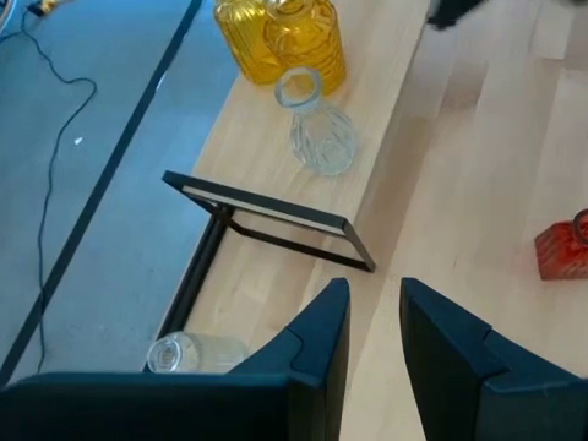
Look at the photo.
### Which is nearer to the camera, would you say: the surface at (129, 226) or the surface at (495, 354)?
surface at (495, 354)

